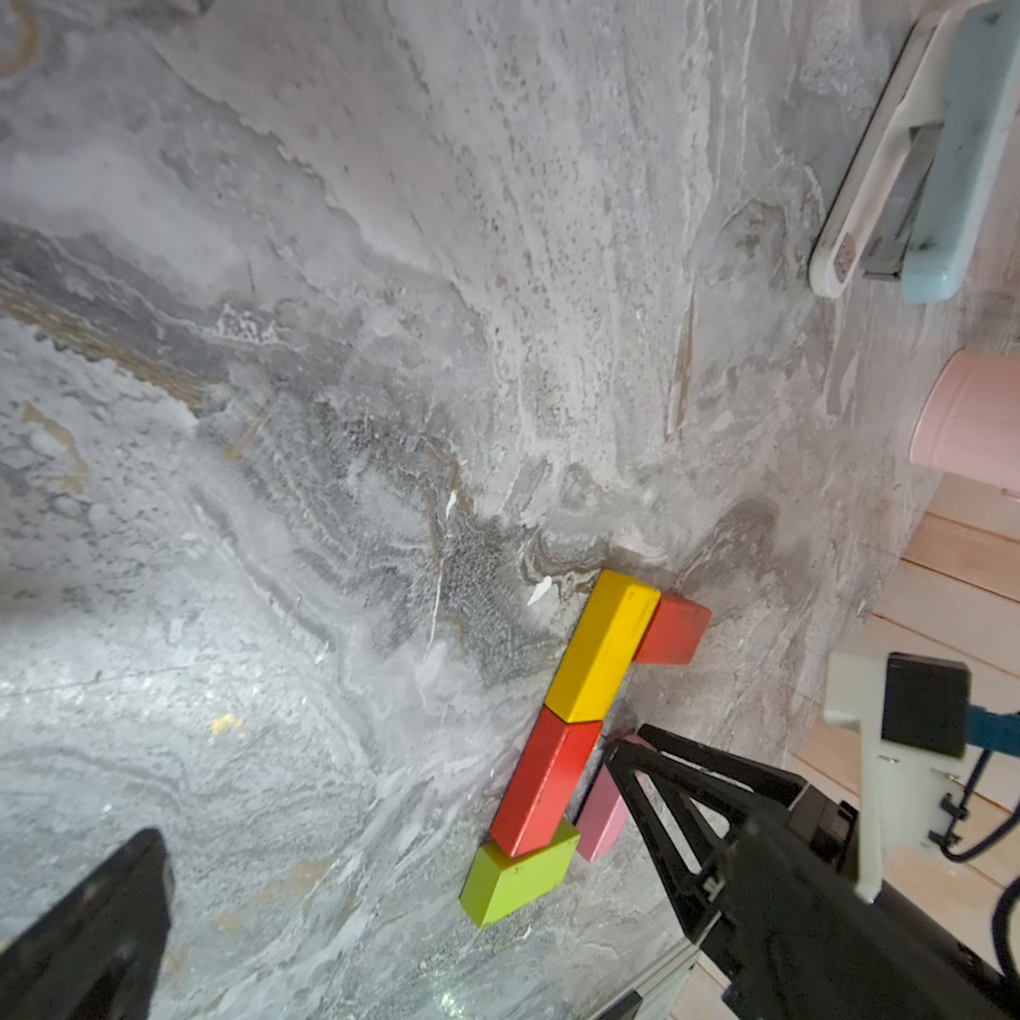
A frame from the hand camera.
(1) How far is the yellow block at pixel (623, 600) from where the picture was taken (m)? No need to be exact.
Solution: Depth: 0.22 meters.
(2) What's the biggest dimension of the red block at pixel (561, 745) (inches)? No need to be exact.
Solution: Probably 2 inches.
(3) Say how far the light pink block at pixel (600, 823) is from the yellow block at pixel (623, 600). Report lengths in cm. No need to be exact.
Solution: The distance is about 13 centimeters.
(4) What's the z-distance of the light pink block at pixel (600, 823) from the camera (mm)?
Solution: Around 290 millimeters.
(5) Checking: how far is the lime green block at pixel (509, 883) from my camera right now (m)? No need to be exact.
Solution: I'd say 0.25 meters.
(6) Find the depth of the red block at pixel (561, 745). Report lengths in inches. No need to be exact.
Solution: Approximately 9 inches.
